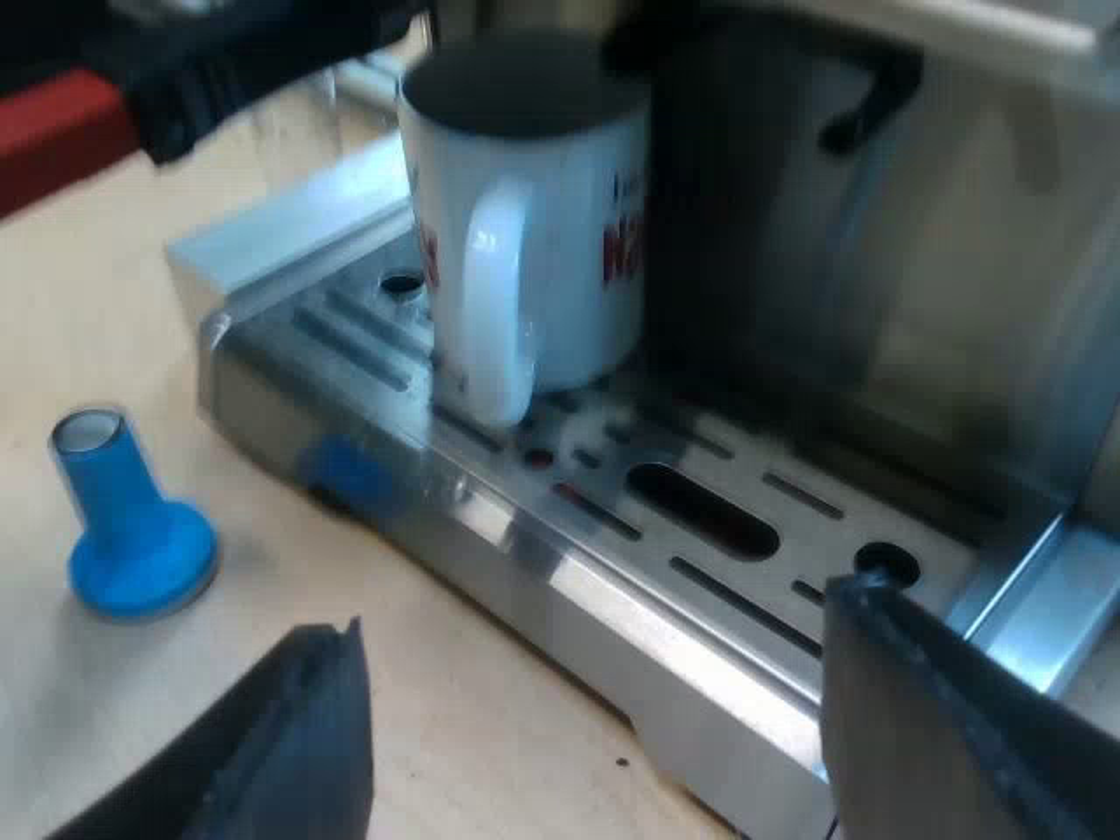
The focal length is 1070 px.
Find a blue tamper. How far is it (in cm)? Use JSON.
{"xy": [133, 534], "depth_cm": 37.3}
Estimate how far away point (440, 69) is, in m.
0.361
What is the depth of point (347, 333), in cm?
41.0
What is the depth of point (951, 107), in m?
0.292
